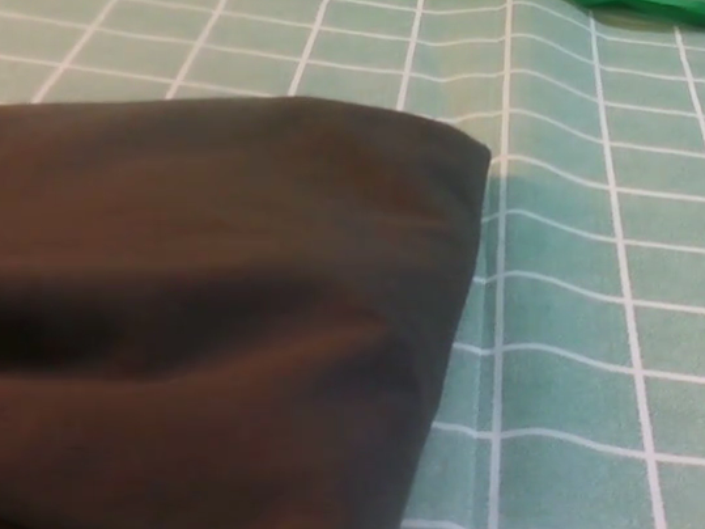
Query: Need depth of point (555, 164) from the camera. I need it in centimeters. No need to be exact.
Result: Close to 49 cm.
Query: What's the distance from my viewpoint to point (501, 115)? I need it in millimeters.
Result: Its depth is about 514 mm.
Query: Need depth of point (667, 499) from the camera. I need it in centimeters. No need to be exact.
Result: Close to 33 cm.
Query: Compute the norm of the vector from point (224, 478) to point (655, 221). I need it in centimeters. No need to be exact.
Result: About 24 cm, straight-line.
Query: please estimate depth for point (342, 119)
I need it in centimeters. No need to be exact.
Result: Point (342, 119) sits about 42 cm away.
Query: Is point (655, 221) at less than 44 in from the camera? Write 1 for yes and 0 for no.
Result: 1
